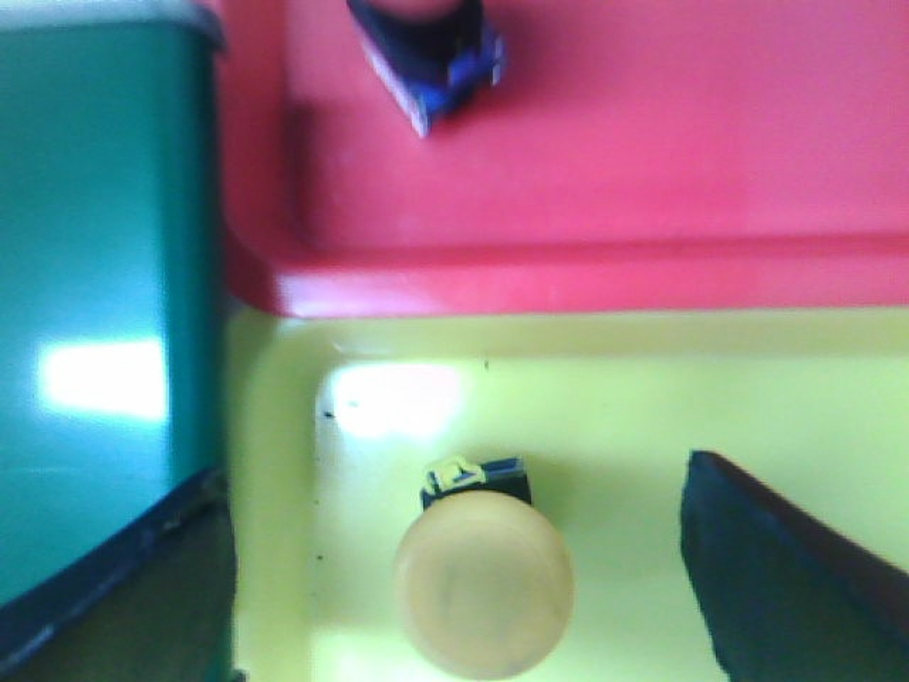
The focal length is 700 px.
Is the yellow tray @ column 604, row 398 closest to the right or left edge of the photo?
right

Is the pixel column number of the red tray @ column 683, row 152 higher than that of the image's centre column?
yes

